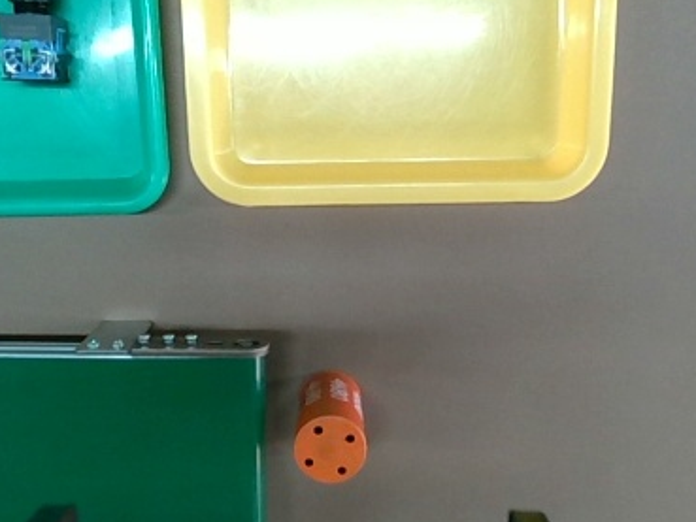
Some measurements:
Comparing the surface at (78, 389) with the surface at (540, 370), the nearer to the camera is the surface at (78, 389).
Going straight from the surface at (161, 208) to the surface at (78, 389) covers 128 mm.
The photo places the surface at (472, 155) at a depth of 487 mm.
